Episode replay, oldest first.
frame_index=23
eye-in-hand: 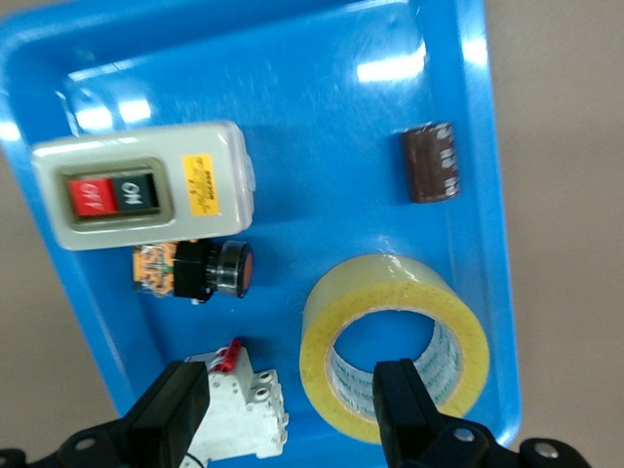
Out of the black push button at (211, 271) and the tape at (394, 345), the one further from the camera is the tape.
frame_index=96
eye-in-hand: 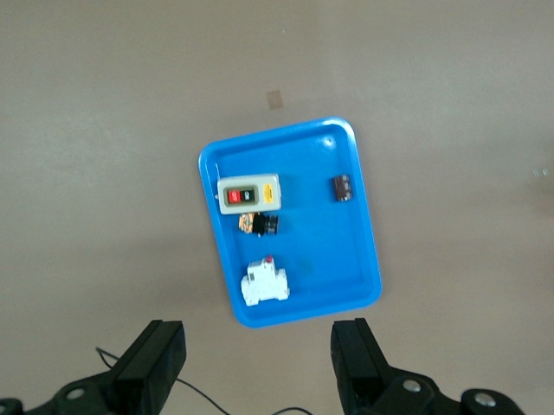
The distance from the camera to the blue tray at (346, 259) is 24.0 inches.
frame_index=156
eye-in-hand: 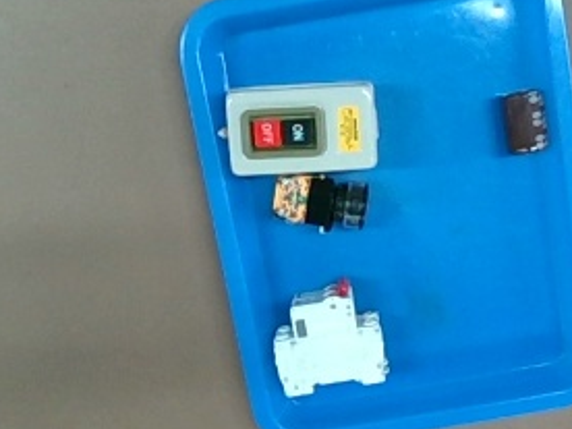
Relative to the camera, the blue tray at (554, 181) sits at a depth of 22.6 inches.
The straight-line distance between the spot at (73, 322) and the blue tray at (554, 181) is 14.9 inches.
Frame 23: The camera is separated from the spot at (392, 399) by 4.6 inches.
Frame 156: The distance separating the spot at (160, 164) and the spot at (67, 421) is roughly 8.6 inches.
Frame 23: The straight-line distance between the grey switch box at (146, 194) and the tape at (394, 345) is 7.6 inches.
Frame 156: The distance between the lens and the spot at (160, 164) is 23.8 inches.
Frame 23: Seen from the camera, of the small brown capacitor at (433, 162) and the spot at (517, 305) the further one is the spot at (517, 305).
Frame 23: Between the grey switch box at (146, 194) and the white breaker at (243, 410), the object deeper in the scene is the white breaker.
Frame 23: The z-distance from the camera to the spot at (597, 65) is 8.8 inches.
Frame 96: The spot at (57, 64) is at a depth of 22.7 inches.
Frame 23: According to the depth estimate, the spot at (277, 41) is 8.5 inches from the camera.
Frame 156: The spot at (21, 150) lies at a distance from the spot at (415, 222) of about 11.7 inches.
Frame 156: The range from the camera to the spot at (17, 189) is 24.2 inches.
